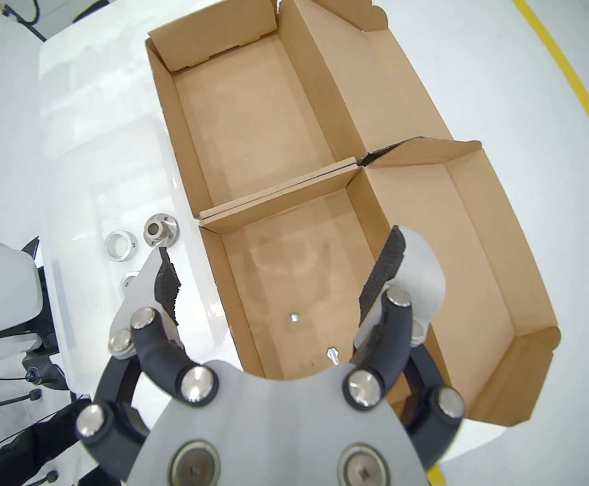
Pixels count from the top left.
(1) If you measured straight from point (358, 169) to point (475, 299) with a ruler, what would you get? Give it in metres. Leave out the unit.
Solution: 0.241
(2) Can you estimate how far point (235, 360) is from the screw box at (483, 257)? Give it in metres. Leave out the unit.
Solution: 0.413
(3) Camera distance of the flanged bushing at (158, 229)? Give it in metres. Leave out the unit.
Solution: 0.336
(4) What depth would a depth sensor at the camera report for the screw box at (483, 257)? Give it in metres. Leave out the unit.
Solution: 0.331
(5) At what distance from the camera does point (475, 299) appear? Give it in metres. Leave out the unit.
Solution: 0.286
